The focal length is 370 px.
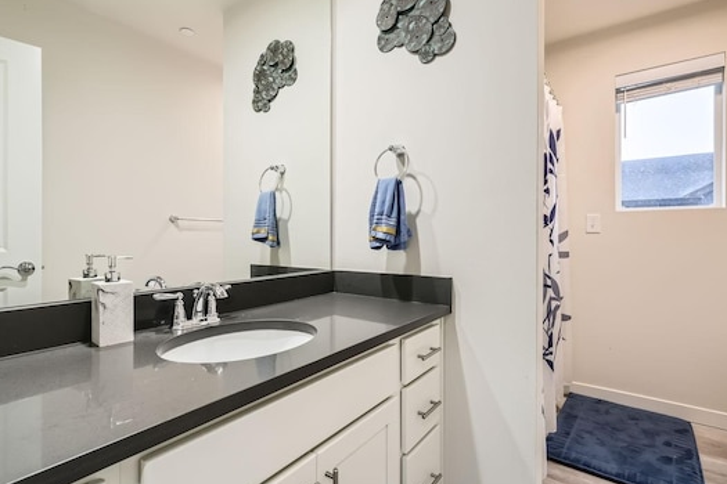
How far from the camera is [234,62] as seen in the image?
137cm

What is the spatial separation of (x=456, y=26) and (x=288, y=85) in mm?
742

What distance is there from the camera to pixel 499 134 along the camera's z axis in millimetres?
1311

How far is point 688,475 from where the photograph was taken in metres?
1.78

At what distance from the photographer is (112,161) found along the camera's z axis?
965mm

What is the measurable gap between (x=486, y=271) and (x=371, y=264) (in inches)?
19.0

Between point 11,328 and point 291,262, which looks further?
point 291,262

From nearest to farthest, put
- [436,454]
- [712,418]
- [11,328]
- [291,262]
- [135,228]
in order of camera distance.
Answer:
[11,328] < [135,228] < [436,454] < [291,262] < [712,418]

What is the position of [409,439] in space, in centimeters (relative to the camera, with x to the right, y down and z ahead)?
(14, 61, 118)

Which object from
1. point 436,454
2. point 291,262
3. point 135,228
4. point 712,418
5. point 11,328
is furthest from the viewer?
point 712,418

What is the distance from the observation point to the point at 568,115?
2.62m

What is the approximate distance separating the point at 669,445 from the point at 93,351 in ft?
8.57

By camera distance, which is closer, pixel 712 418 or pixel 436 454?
pixel 436 454

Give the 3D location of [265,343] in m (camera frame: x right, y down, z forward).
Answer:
(-0.31, 0.32, 1.17)

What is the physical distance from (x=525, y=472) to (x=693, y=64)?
2.47 metres

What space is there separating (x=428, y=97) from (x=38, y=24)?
1191 mm

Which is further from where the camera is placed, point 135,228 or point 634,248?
point 634,248

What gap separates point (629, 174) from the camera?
251 centimetres

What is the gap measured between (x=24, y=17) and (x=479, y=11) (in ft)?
4.39

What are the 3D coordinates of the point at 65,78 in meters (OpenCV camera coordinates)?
(-0.74, -0.41, 0.88)

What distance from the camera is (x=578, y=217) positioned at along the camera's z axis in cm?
262

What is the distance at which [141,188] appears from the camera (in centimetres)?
103

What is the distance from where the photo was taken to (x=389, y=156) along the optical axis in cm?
155
